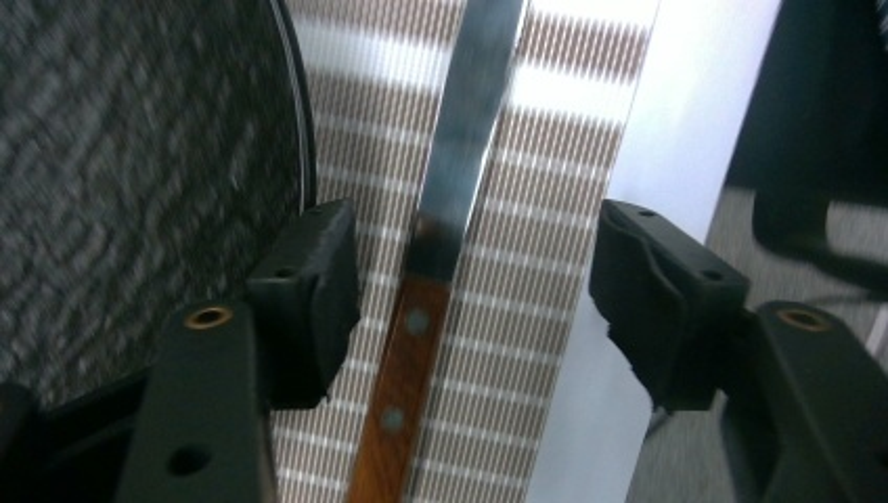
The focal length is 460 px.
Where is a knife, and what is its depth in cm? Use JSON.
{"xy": [476, 82], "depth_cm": 11.2}
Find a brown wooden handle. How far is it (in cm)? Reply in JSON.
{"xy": [390, 434], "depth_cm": 13.1}
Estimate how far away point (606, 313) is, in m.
0.10
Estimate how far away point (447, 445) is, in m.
0.13
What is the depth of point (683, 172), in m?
0.12
